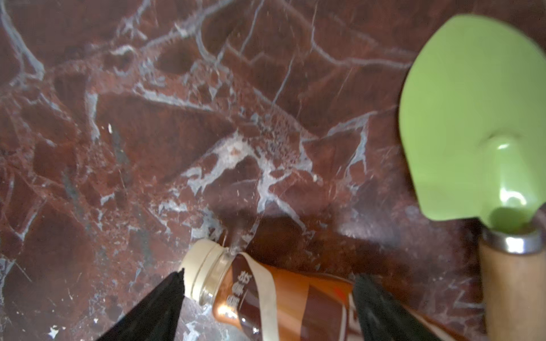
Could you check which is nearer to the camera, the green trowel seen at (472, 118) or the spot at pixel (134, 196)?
The green trowel seen at (472, 118).

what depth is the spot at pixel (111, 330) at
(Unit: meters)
0.060 m.

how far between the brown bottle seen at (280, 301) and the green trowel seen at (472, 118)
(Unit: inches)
5.2 in.

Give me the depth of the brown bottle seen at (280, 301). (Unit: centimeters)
10.1 cm.

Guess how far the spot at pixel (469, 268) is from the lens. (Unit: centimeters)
12.0 cm.

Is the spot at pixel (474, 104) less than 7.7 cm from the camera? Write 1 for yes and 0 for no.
0

